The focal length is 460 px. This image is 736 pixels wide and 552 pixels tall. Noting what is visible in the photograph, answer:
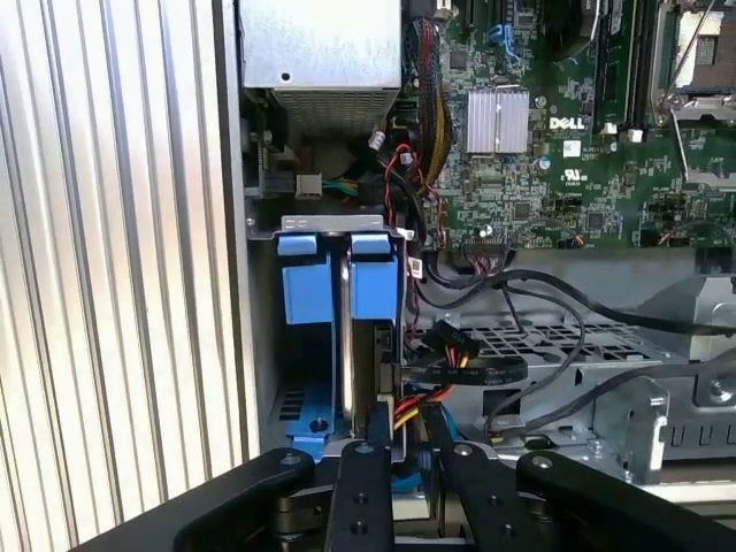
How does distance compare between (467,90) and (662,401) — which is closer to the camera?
(662,401)

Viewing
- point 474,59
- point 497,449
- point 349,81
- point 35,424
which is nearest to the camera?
point 349,81

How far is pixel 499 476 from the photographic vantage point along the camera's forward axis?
3.85 inches

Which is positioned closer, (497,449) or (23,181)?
(497,449)

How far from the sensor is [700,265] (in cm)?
37.1

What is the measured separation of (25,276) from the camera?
0.342 meters

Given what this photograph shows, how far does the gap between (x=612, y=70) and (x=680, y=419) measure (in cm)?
24.0

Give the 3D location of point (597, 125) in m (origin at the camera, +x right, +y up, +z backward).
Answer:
(0.168, 0.114, -0.330)

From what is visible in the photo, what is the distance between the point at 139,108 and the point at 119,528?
32.4 centimetres

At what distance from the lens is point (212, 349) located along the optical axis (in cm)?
36.1

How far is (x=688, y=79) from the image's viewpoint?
1.088 ft

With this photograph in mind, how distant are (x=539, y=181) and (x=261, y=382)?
0.247 m

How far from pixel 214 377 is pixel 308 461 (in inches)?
11.19

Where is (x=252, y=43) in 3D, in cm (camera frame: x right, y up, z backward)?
(-4.4, 9.2, -17.5)

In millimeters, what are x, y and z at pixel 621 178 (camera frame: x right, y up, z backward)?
(194, 79, -345)

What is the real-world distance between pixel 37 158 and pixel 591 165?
1.344 ft

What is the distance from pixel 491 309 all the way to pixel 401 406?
17.5 centimetres

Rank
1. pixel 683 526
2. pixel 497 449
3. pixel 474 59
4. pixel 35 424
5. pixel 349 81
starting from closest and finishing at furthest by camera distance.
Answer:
1. pixel 683 526
2. pixel 349 81
3. pixel 497 449
4. pixel 474 59
5. pixel 35 424

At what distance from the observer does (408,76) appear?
11.88 inches

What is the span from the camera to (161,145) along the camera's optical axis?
333 millimetres

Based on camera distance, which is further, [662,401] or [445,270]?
[445,270]

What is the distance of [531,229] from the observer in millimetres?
346

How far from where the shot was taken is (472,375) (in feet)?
0.646
